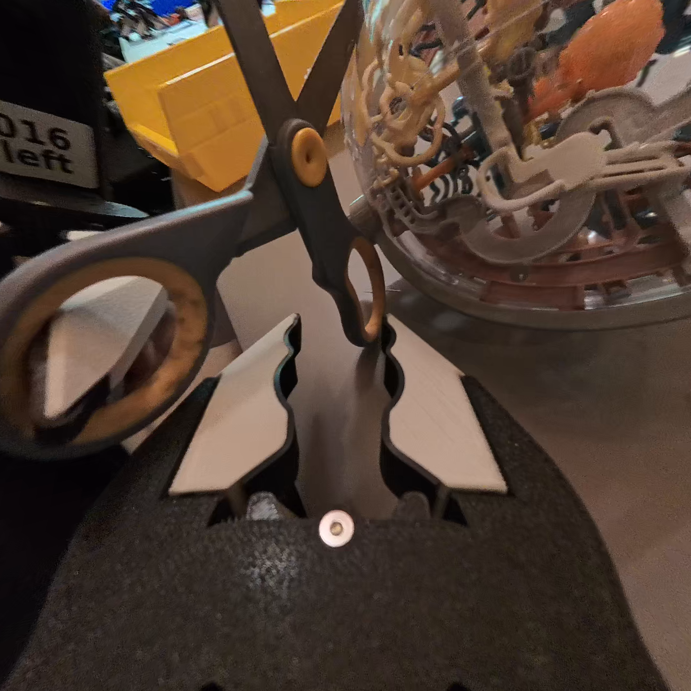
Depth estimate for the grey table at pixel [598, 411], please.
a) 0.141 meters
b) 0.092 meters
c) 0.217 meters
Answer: a) 0.141 meters
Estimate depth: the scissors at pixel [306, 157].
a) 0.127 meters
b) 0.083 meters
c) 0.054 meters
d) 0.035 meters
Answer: b) 0.083 meters
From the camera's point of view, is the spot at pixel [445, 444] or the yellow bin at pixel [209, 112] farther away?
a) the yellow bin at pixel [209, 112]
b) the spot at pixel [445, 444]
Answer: a) the yellow bin at pixel [209, 112]
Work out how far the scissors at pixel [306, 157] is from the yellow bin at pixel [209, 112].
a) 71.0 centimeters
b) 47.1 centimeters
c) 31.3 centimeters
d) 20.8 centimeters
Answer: c) 31.3 centimeters
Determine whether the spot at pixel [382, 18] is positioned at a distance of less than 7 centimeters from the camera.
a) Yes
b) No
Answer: b) No
